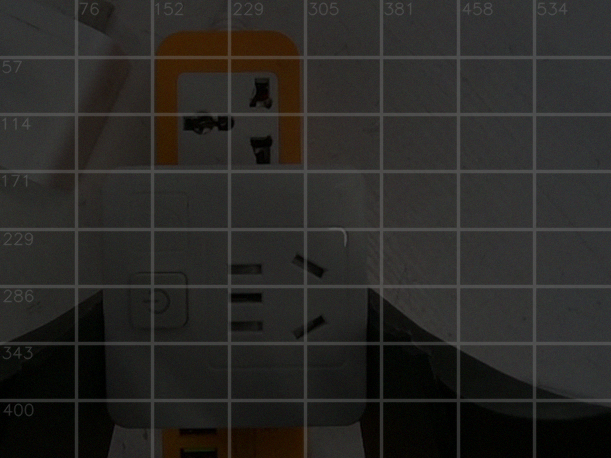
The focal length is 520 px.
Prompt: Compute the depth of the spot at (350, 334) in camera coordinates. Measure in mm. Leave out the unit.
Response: 115

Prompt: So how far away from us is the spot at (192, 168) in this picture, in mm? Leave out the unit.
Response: 111

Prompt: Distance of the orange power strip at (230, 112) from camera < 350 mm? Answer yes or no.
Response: yes

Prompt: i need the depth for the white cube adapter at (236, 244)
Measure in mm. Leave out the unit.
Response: 112

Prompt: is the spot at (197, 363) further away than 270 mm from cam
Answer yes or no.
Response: no

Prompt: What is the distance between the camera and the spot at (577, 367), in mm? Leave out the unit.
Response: 218

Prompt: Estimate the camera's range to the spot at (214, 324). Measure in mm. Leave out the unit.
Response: 112

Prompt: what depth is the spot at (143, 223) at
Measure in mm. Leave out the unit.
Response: 110

